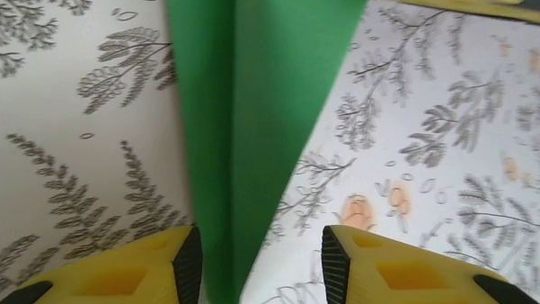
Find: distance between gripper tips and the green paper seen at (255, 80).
Distance is 43 millimetres.
